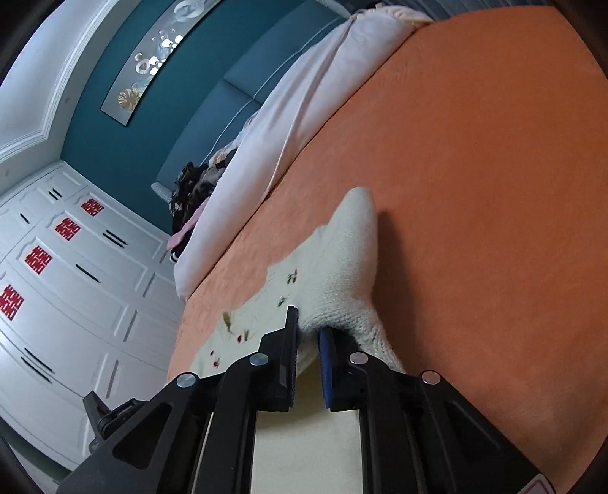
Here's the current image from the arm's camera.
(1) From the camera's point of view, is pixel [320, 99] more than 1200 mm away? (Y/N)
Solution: N.
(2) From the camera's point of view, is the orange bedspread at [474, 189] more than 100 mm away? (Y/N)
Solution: Y.
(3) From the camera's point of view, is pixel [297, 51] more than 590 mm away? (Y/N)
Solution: Y.
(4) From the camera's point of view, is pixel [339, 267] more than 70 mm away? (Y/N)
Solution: Y.
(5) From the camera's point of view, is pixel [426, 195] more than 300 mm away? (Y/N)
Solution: N.
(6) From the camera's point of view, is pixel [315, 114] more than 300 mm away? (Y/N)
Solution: Y.
